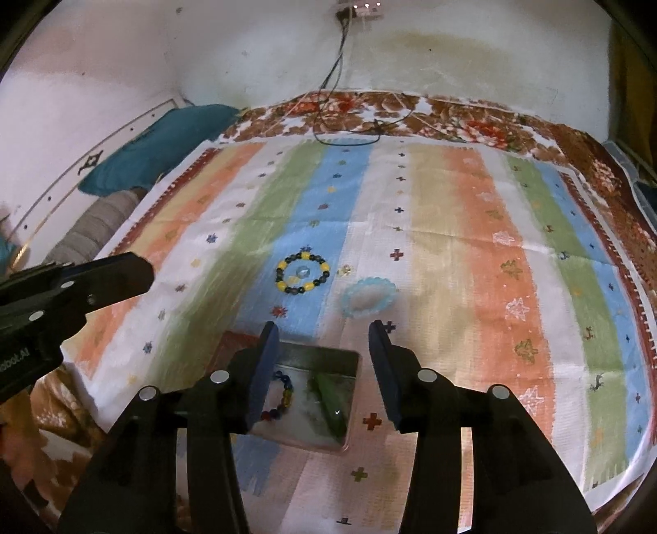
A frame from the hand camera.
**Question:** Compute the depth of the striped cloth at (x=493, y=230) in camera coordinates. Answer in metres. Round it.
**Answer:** 0.37 metres

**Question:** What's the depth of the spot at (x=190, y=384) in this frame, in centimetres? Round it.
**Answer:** 26 centimetres

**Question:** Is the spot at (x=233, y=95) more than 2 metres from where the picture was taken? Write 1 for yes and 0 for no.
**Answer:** 0

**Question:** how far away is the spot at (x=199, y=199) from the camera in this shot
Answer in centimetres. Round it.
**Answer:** 56 centimetres

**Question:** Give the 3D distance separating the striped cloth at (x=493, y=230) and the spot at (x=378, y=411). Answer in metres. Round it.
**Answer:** 0.35 metres

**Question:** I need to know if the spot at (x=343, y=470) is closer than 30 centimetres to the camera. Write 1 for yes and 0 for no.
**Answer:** 1

